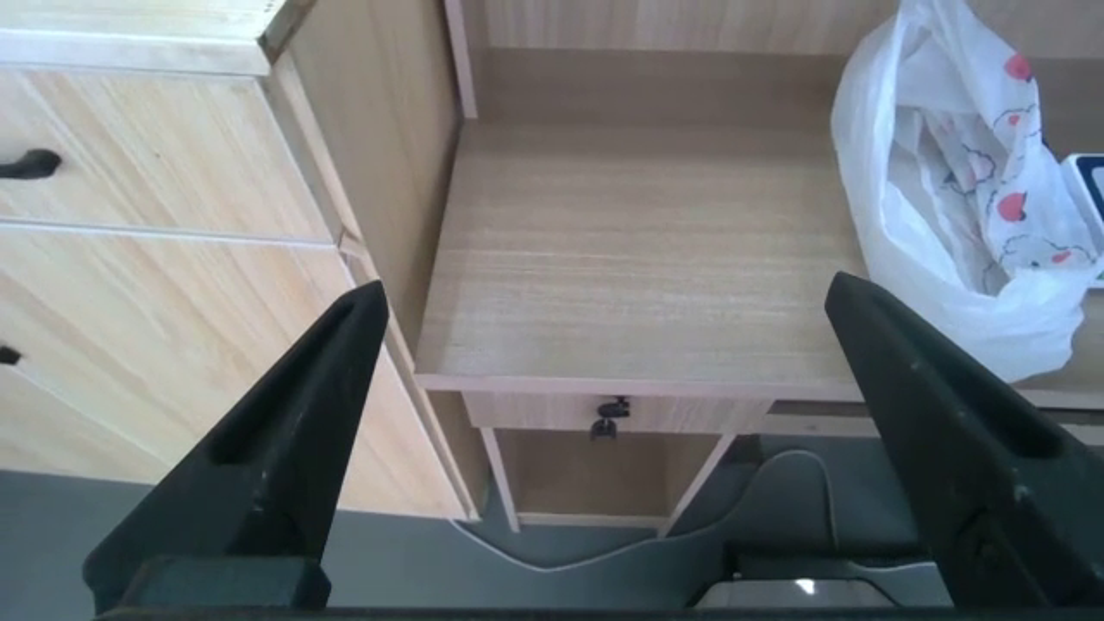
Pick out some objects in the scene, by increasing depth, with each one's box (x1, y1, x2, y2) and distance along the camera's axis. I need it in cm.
1. light wooden cabinet: [0, 0, 488, 519], 34.9 cm
2. light wooden cabinet: [417, 0, 1104, 533], 54.7 cm
3. white plastic bag: [831, 0, 1101, 381], 55.6 cm

